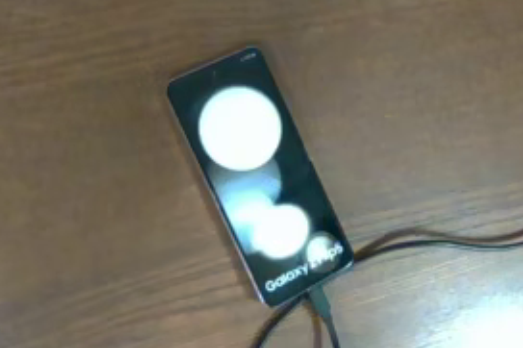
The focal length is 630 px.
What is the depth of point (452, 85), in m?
0.477
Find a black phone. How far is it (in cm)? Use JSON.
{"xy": [239, 127], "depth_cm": 41.5}
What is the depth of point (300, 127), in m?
0.438
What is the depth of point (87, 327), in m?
0.389
